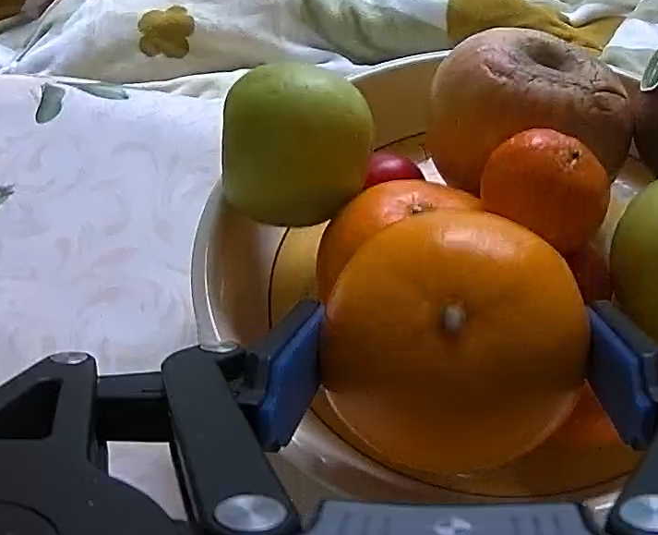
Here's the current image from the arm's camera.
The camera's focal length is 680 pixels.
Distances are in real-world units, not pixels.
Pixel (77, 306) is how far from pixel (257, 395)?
16.7 cm
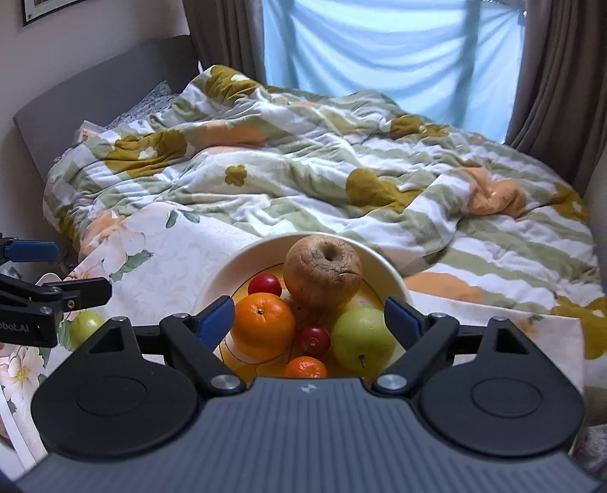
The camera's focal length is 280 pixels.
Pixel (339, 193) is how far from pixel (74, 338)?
59.0 cm
